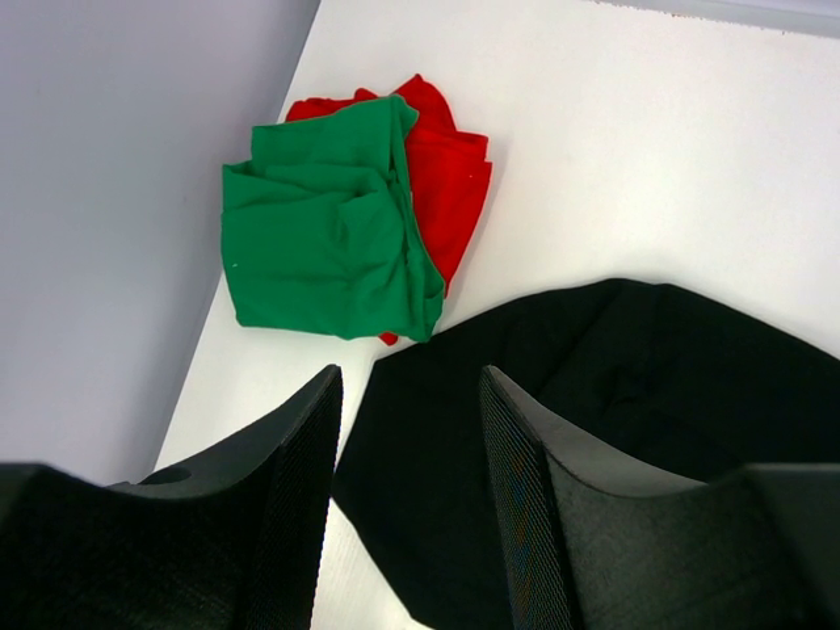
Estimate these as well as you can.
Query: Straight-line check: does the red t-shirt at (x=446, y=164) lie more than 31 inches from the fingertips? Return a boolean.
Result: False
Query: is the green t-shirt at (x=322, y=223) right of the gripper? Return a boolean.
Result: False
